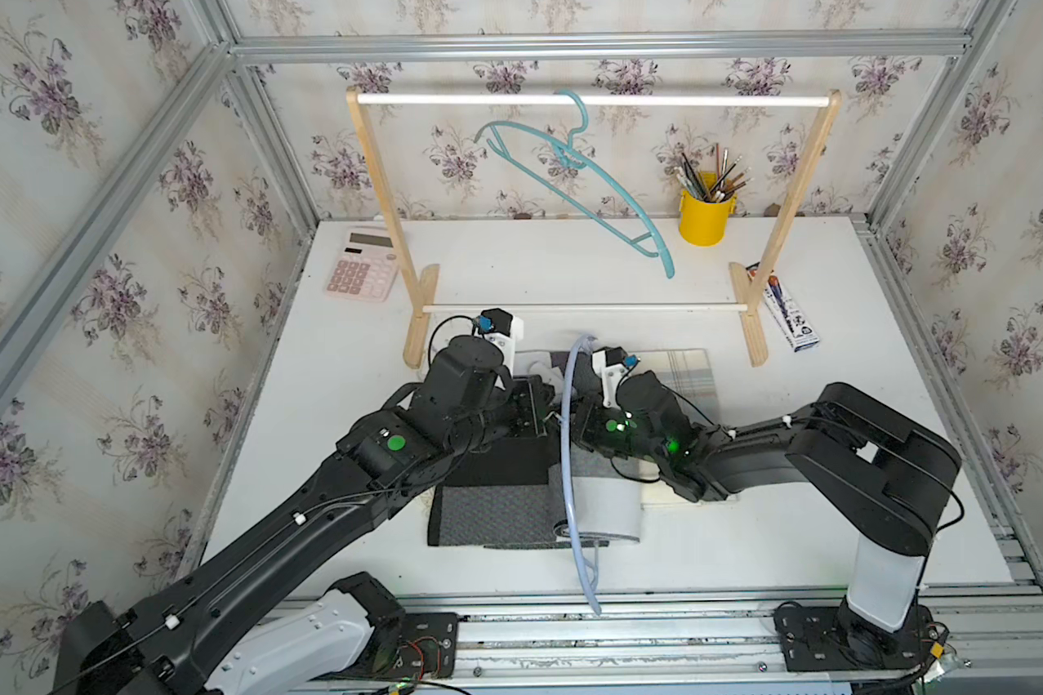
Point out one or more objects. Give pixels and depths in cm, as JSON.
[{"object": "teal clothes hanger", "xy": [636, 243], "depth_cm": 81.9}, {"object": "pink calculator", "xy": [363, 265], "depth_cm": 112.9}, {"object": "pencils in cup", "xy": [727, 179], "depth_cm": 114.1}, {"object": "yellow pencil cup", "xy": [703, 223], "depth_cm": 116.7}, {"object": "wooden clothes rack", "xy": [747, 290], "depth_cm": 110.4}, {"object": "blue white pencil box", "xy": [800, 332], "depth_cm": 104.5}]
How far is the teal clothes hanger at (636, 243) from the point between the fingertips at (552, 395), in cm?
23.4
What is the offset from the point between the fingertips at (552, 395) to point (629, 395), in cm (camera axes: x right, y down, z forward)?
9.4, -0.9, -4.3
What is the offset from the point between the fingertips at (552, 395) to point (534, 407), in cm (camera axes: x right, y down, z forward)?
-1.6, -0.9, -10.8
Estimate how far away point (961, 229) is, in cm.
103.7
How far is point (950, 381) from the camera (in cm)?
104.8
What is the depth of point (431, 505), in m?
0.842
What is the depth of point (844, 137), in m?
1.144
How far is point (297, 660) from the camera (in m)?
0.548
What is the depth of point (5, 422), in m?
0.608
